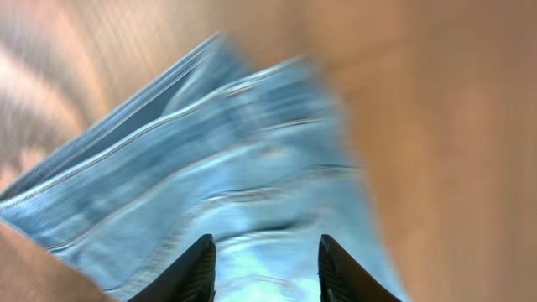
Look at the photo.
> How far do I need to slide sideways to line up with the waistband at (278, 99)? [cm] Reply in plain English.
The horizontal offset in the image from the tool tip to the waistband at (278, 99) is 0.9 cm to the right.
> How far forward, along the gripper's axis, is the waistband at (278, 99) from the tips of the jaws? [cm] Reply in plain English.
Moving straight along its axis, the tool tip reaches the level of the waistband at (278, 99) after 16.0 cm.
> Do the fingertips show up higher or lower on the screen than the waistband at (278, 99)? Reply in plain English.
The fingertips are lower in the image.
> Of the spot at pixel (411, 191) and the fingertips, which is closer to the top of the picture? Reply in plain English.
The spot at pixel (411, 191) is nearer the top of the picture than the fingertips.
